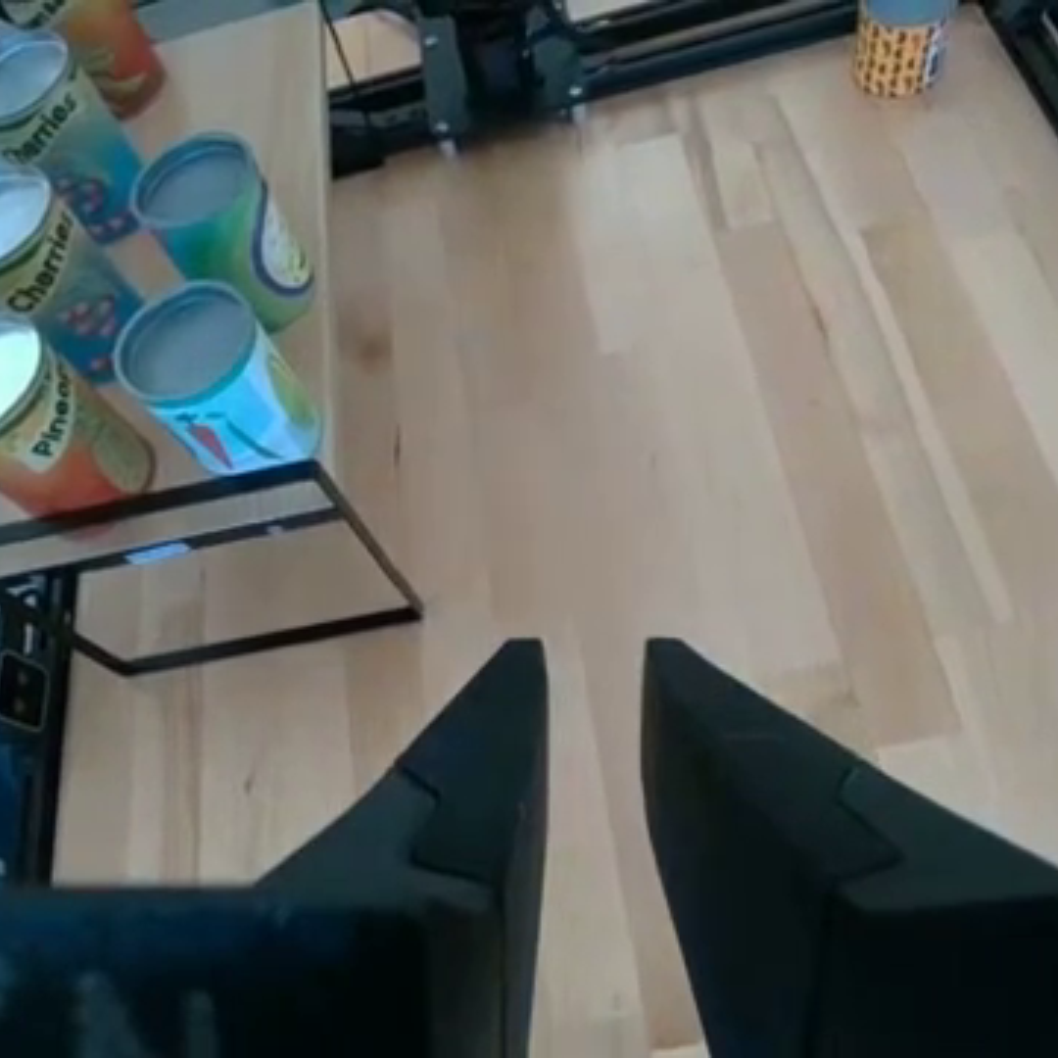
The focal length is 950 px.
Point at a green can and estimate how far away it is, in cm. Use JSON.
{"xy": [207, 207], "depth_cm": 45.3}
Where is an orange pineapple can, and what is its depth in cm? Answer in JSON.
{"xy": [133, 74], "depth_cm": 61.6}
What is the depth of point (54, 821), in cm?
57.8
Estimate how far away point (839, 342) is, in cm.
60.8
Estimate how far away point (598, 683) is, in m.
0.542
